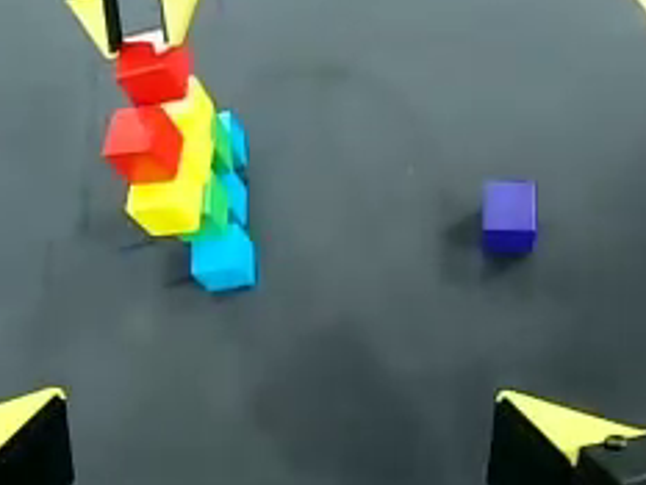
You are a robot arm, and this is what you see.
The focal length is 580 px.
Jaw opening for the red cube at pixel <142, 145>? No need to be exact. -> approx. 4 cm
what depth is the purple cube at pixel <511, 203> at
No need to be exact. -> approx. 31 cm
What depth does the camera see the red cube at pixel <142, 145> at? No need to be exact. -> approx. 29 cm
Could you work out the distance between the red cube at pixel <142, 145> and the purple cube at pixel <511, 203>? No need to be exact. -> approx. 20 cm
